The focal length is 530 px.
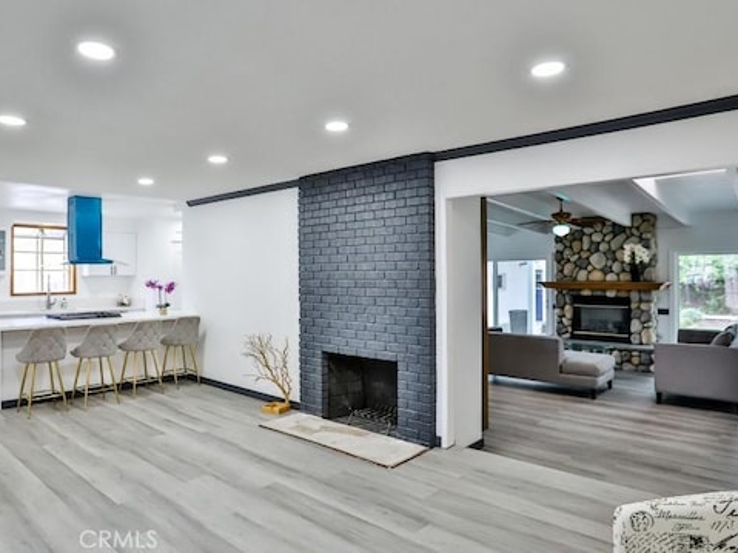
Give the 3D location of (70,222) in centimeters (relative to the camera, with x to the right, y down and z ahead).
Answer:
(-369, -67, 627)

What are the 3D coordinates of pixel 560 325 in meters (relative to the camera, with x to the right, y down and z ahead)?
(3.36, 0.87, 9.75)

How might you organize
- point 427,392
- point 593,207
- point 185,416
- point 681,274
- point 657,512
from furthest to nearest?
point 681,274, point 593,207, point 185,416, point 427,392, point 657,512

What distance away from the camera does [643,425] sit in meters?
5.47

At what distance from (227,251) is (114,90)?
148 inches

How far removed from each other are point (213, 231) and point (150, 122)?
10.9ft

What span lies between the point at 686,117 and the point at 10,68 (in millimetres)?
3621

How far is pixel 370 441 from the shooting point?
447 centimetres

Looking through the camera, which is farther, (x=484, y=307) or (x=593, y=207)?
(x=593, y=207)

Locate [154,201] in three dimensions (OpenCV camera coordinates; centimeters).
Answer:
(-281, -99, 674)

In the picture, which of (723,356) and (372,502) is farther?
(723,356)

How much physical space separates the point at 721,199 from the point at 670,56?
6243 millimetres

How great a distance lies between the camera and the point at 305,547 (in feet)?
9.10

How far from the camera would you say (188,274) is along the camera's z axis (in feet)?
22.9

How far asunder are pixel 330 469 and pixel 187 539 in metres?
1.29

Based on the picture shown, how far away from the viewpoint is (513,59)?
2.45m

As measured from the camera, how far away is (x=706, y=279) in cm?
917

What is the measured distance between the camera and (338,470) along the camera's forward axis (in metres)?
3.87

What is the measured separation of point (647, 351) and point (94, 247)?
818 cm

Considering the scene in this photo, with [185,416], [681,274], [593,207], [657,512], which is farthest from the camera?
[681,274]

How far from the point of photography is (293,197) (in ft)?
18.1

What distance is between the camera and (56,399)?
5707mm

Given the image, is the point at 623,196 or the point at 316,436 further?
the point at 623,196
